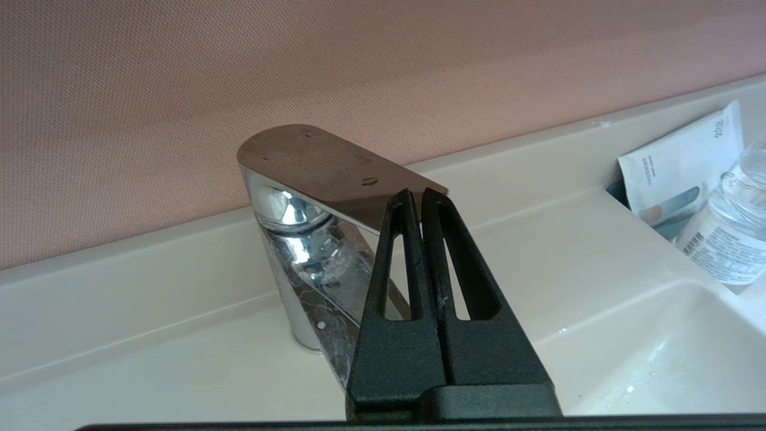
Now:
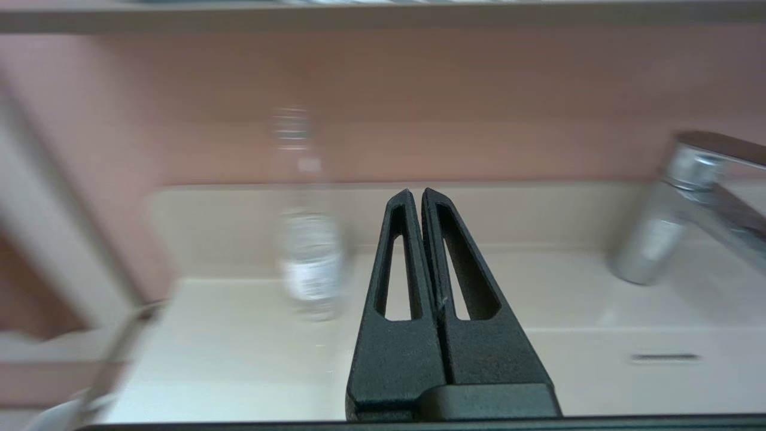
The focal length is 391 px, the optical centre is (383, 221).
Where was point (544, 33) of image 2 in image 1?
out of view
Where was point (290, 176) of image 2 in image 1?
out of view
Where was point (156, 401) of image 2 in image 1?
out of view
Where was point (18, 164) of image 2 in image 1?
out of view
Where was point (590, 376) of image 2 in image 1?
out of view
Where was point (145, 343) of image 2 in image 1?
out of view
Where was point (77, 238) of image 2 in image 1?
out of view
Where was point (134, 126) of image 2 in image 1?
out of view
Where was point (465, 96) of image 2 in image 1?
out of view
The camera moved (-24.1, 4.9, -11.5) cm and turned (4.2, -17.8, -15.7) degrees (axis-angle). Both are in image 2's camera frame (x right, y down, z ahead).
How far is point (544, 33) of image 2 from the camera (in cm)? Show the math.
Same point in image 1: out of view, so can't triangulate
Depth: about 34.8 cm
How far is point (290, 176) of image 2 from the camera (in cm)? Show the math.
Same point in image 1: out of view, so can't triangulate
Depth: about 38.6 cm
